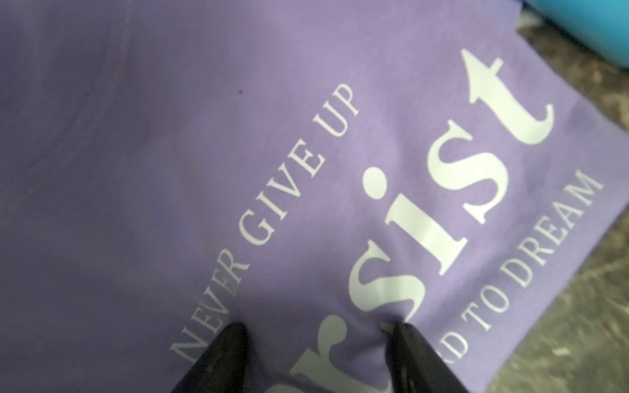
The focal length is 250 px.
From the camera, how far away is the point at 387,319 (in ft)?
0.306

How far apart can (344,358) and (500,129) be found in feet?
0.319

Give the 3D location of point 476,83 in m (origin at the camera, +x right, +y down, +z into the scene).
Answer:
(0.060, -0.039, 0.091)

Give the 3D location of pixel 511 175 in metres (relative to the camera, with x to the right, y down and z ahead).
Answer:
(0.073, -0.007, 0.092)

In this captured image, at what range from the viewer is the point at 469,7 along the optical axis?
3.60 inches

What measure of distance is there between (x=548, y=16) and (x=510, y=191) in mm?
62

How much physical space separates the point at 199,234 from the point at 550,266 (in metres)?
0.133

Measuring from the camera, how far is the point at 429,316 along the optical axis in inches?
3.69

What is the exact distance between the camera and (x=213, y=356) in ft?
0.255

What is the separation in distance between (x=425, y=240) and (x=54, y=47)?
0.511ft

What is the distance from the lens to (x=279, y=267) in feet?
0.306

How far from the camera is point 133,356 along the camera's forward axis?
93 mm

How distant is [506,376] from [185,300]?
0.420 feet

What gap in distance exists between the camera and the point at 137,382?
0.301ft

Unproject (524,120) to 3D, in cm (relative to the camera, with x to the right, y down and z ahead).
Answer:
(7.7, -2.6, 9.2)

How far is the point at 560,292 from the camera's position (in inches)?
3.88

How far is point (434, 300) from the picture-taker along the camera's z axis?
0.093 m
